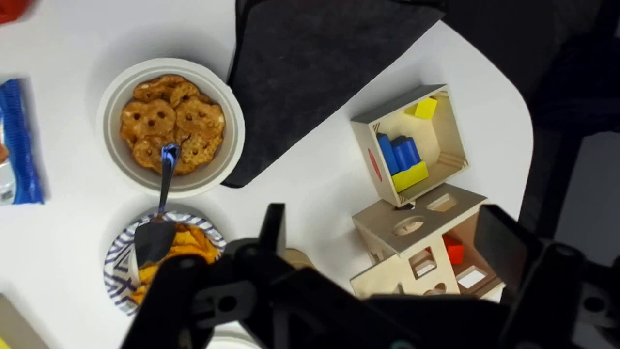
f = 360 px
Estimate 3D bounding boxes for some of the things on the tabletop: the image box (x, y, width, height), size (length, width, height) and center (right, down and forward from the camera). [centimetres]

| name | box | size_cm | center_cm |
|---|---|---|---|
| white bowl | [97, 58, 148, 140] | [15.2, 14.9, 6.1] | [-15.8, -5.4, 42.4] |
| wooden shape sorter box | [351, 84, 117, 122] | [14.5, 14.4, 6.0] | [14.7, -4.5, 52.4] |

